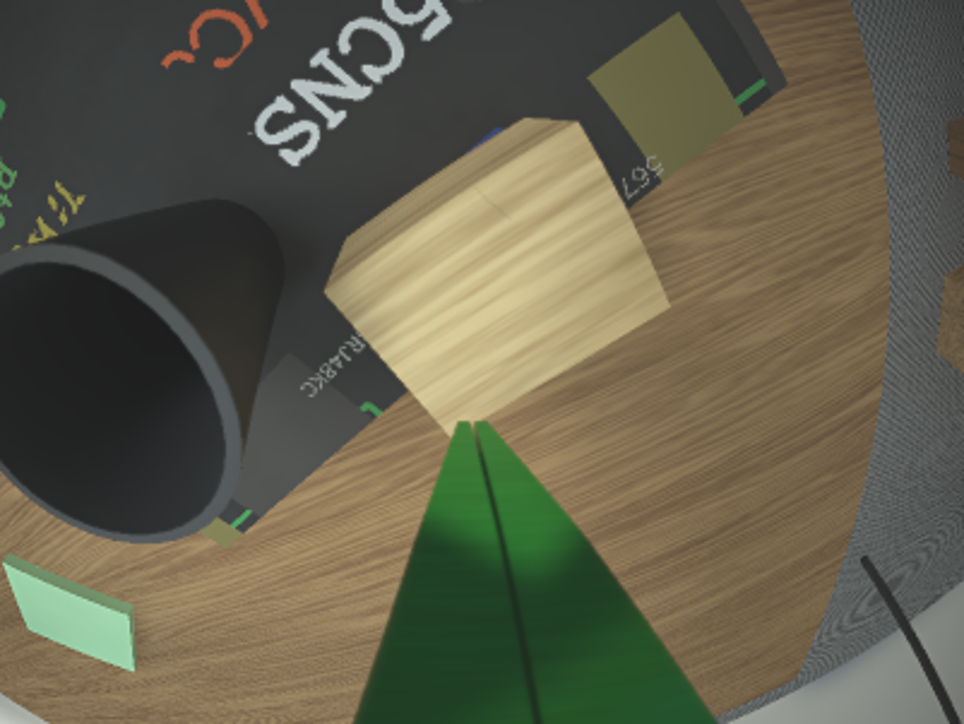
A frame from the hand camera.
**Quick one: is the tile seen at (73,614) leftward of the tool tip?
A) Yes
B) No**
A)

**is the gripper right of the cup seen at (118,371)
A) No
B) Yes**
B)

**Is the block seen at (498,273) at a distance of less than 1.7cm from the tips of the gripper fingers?
A) Yes
B) No**
B)

**The cup seen at (118,371): how far in front of the fingers, along the direction the hand points?
A) 6.3cm
B) 3.1cm
C) 0.7cm
D) 1.5cm**
B)

**Is the separation between the surface at (647,583) and the tool tip below 40cm?
A) Yes
B) No**
A)

**How far is the tile seen at (73,614) beyond where the jaws currently end, along the gripper axis?
A) 17.6cm
B) 5.9cm
C) 3.4cm
D) 10.2cm**
B)

**Is the separation between the surface at (448,126) and the tool tip below 20cm?
A) No
B) Yes**
B)

**After going 4.5cm forward, am I still short of the surface at (359,198)?
A) Yes
B) No**
A)

